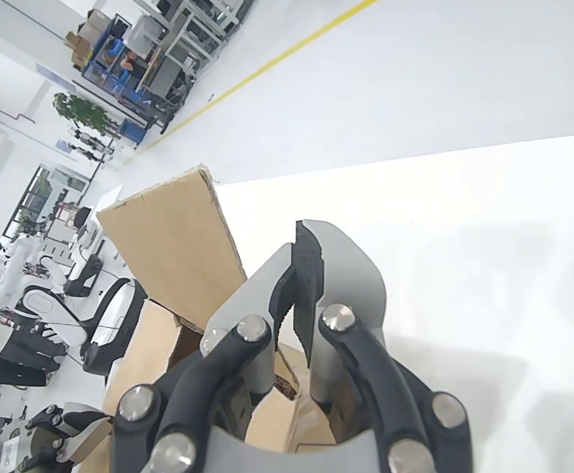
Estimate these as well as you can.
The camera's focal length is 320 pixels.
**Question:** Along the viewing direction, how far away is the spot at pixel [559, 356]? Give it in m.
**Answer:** Maybe 0.198 m.

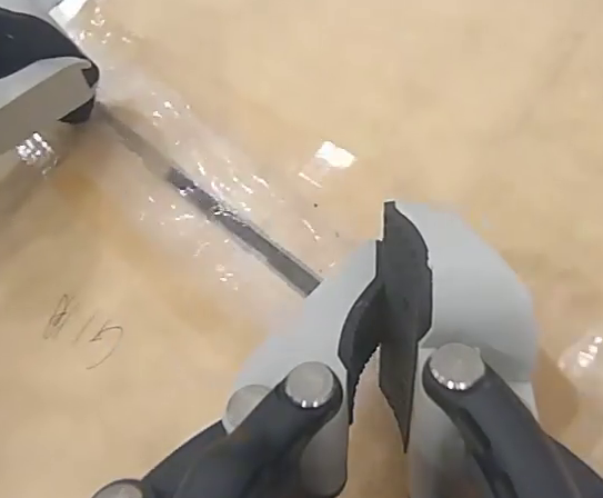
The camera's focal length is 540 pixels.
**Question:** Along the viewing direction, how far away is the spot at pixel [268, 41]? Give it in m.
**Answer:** Maybe 0.191 m.

